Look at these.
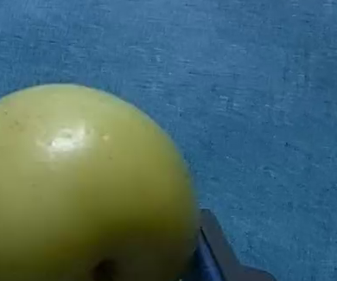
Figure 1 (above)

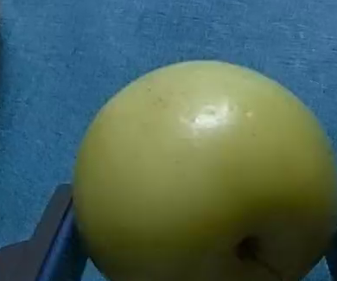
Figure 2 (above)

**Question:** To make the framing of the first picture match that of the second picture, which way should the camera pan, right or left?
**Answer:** Left.

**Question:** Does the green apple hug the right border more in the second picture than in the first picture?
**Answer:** Yes.

